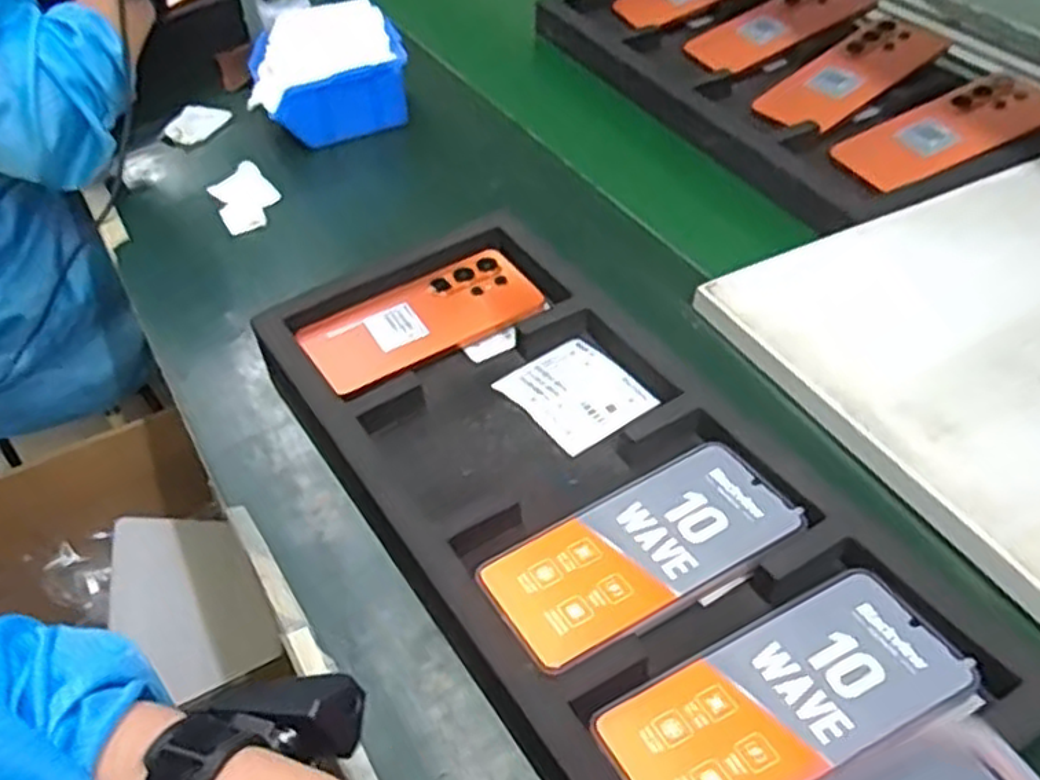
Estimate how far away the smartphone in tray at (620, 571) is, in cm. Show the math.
Edge pixels: (508, 625), (766, 481)
Actual size across the line of sight ~ 16.3 cm
Size in pixels = sqrt((766 - 508)**2 + (625 - 481)**2) = 295 px
Focal length ~ 840 px
Distance = focal length * actual size / size in pixels = 840 * 16.3 / 295 = 46.4 cm
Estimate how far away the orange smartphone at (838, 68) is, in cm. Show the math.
Edge pixels: (776, 124), (921, 27)
Actual size across the line of sight ~ 15.5 cm
Size in pixels = sqrt((921 - 776)**2 + (124 - 27)**2) = 174 px
Distance = focal length * actual size / size in pixels = 840 * 15.5 / 174 = 74.8 cm
